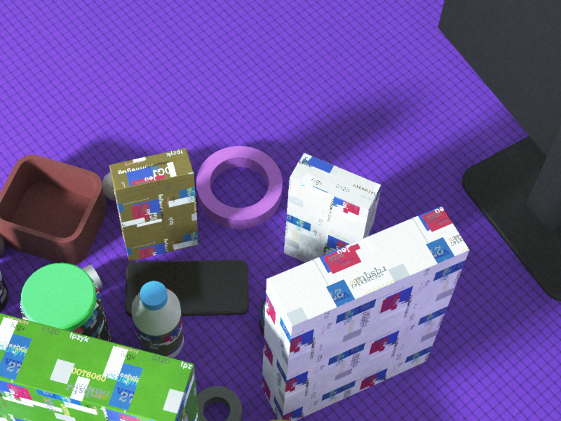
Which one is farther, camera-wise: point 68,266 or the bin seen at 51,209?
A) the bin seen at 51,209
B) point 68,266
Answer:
A
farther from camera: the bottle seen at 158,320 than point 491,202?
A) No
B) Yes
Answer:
A
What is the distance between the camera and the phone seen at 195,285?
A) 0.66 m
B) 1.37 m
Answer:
B
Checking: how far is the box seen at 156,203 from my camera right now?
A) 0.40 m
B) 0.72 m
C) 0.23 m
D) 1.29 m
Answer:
D
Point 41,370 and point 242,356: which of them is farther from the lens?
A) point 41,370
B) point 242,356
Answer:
B
